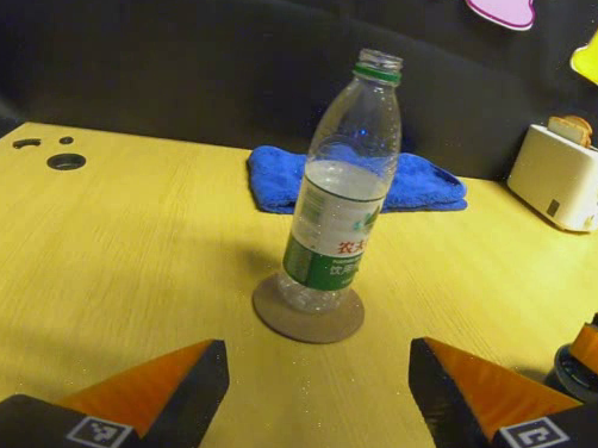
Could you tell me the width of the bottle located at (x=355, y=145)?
2.3 inches
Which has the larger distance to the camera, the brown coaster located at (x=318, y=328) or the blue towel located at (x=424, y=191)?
the blue towel
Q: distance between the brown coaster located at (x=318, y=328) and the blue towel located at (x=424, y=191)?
14.0 inches
